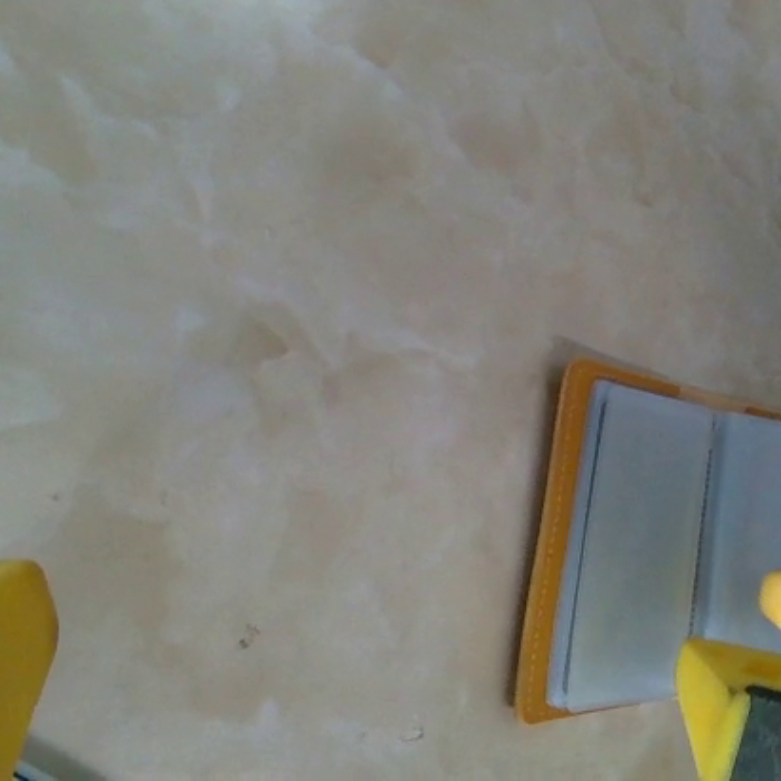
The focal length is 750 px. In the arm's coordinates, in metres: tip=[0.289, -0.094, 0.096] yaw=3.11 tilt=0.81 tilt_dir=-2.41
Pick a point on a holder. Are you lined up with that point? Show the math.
Holder: pixel (679, 563)
Spot straight below the gripper: (186, 510)
Error right in the image ≈ 0.159 m
Error up in the image ≈ -0.030 m
Image right, in the arm's axes = (cos(yaw), sin(yaw)) = (cos(3.11), sin(3.11)) = (-1.000, 0.032)
Image up, in the arm's axes = (-sin(yaw), cos(yaw)) = (-0.032, -1.000)
Move = error right × image right + error up × image up = 0.159 × (-1.000, 0.032) + (-0.030) × (-0.032, -1.000) = (-0.158, 0.035) m
Goal = tip + move = (0.289, -0.094) + (-0.158, 0.035) = (0.131, -0.059) m
Length of the move = √((-0.158)² + 0.035²) = 0.162 m
Lined up (within 0.02 m)? 0.162 ≥ 0.02, so no
